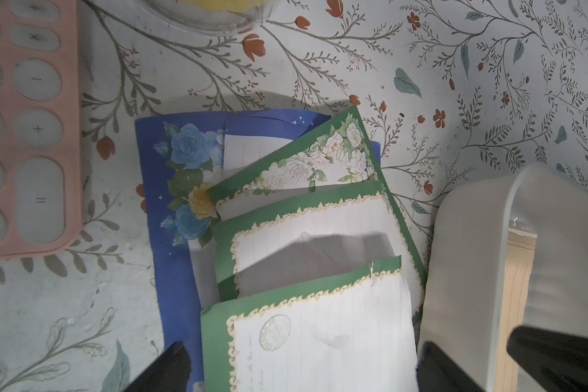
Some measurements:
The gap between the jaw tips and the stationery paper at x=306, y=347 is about 72 mm.
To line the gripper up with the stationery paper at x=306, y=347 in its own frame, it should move 3 mm to the right and 57 mm down.
